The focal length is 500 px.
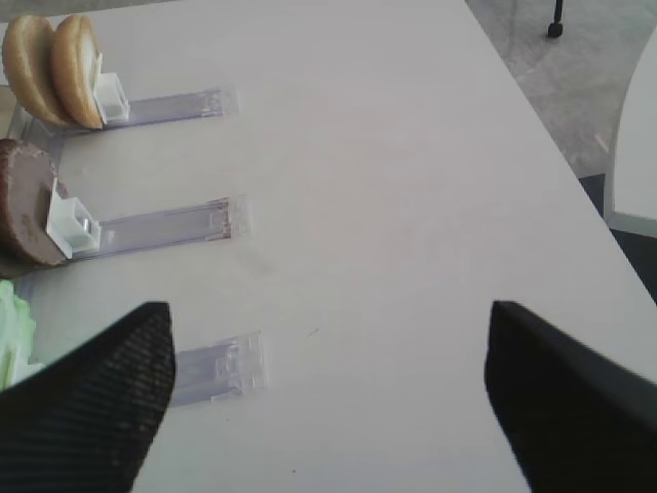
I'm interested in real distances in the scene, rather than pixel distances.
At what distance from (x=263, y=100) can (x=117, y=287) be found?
0.754ft

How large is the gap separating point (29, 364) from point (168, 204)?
15.8cm

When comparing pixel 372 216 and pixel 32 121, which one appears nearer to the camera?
pixel 372 216

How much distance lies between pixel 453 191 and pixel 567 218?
8.9 cm

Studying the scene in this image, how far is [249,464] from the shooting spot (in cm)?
29.9

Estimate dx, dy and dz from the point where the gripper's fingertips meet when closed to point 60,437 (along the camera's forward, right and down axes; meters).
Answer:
(-0.048, -0.039, 0.005)

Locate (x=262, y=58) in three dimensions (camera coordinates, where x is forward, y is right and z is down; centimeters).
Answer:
(53.9, -7.4, -18.5)

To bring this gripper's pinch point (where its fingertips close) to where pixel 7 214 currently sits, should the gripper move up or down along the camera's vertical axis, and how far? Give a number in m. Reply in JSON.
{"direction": "up", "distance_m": 0.035}

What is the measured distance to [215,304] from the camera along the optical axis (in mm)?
363

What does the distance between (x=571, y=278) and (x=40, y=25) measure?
0.469m

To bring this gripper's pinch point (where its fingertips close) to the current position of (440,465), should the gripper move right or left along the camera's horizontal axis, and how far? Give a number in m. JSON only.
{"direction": "right", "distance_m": 0.064}

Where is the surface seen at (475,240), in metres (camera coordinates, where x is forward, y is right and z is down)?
(0.387, 0.111, 0.008)

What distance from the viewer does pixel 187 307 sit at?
36.3 centimetres

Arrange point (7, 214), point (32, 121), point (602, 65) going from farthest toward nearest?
point (602, 65) → point (32, 121) → point (7, 214)

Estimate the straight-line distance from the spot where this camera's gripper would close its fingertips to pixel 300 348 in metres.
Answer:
0.226

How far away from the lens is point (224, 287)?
371 mm

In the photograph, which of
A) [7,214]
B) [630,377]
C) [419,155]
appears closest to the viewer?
[630,377]

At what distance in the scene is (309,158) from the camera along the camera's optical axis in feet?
1.467

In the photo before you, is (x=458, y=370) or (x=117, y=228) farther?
(x=117, y=228)

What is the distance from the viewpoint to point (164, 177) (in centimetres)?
44.0

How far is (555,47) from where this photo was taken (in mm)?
1914

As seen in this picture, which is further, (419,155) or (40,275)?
(419,155)

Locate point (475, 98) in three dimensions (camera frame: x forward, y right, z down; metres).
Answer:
(0.487, 0.140, -0.128)

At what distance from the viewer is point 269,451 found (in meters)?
0.303

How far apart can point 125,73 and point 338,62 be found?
223 millimetres

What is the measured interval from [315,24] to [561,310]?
0.408 meters

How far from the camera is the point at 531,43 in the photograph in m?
1.939
